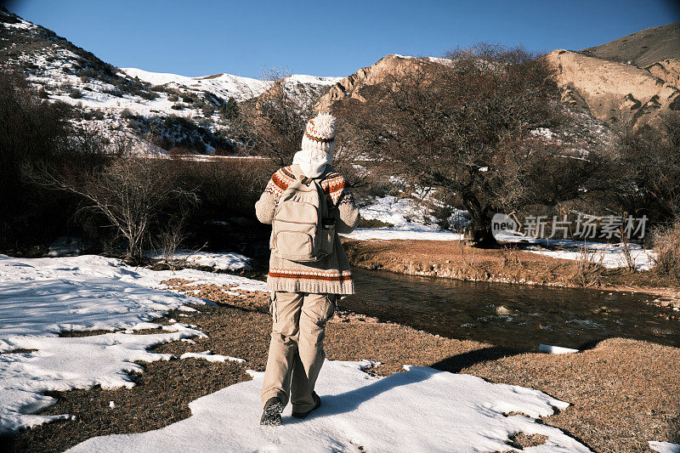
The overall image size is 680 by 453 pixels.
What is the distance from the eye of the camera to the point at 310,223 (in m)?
2.47

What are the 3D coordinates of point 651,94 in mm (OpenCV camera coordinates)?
(37282, -15767, 46125)

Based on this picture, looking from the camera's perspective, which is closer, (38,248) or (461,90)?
(38,248)

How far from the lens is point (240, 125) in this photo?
16250mm

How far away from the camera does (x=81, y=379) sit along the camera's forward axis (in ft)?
10.2

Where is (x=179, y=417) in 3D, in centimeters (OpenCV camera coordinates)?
(-111, 132, 266)

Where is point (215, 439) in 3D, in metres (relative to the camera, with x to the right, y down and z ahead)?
(-0.76, 1.30, 2.34)

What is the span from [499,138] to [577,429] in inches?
480

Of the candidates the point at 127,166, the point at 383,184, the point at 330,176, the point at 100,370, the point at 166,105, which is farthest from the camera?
the point at 166,105

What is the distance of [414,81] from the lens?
49.1 ft

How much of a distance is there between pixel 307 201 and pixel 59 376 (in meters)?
2.53

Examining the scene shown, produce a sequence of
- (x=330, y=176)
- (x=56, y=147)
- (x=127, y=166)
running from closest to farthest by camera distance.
(x=330, y=176)
(x=127, y=166)
(x=56, y=147)

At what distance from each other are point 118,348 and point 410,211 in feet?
72.7

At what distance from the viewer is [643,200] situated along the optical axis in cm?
1858

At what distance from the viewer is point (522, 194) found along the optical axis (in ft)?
40.2

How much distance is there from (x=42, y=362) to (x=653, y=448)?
4821 mm

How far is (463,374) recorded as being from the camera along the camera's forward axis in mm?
4148

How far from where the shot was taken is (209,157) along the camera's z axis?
2273cm

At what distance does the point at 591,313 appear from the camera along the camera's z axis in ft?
29.3

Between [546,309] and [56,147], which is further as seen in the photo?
[56,147]

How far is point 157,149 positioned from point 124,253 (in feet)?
14.2

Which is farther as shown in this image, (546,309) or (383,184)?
(383,184)

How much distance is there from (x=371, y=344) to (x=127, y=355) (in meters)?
2.84
